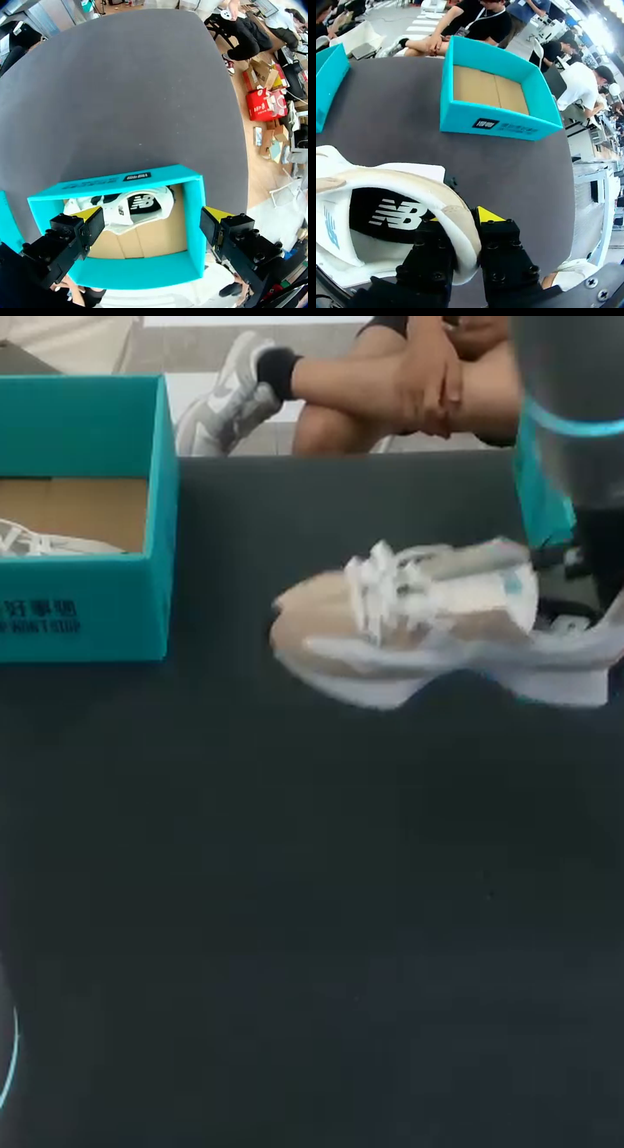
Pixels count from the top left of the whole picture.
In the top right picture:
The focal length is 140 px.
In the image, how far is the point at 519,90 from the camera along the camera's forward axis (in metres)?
0.534

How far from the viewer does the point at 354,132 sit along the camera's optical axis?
0.273 m

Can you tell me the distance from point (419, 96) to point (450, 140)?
173 mm

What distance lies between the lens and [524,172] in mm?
433

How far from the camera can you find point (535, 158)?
0.470m

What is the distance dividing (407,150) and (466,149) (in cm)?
16.0

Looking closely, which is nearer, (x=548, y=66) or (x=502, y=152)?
(x=502, y=152)

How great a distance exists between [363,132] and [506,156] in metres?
0.435

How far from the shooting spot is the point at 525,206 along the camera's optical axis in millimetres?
403

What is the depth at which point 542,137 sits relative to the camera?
44.5 cm

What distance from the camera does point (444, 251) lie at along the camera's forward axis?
0.064 metres

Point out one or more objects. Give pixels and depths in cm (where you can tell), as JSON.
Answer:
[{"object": "collar", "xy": [447, 215], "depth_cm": 7.2}, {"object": "insole", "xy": [391, 215]}]

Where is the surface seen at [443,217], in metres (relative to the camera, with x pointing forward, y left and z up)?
(0.071, 0.015, -0.037)

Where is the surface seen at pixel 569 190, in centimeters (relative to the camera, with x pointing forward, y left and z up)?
(52.4, -50.1, -17.7)

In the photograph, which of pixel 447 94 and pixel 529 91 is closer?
pixel 447 94

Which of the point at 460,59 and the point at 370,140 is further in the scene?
the point at 460,59

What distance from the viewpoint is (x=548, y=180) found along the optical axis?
47.3 cm

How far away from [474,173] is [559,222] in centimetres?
48.0
